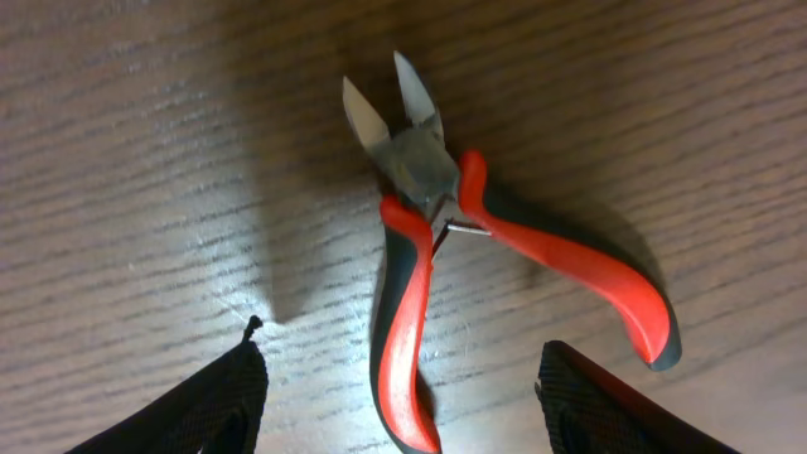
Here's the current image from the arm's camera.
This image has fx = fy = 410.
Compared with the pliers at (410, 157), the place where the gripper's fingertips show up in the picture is lower.
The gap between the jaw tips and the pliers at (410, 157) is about 5.0 cm.
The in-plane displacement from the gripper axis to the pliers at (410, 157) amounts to 0.2 cm to the right and 4.9 cm up.
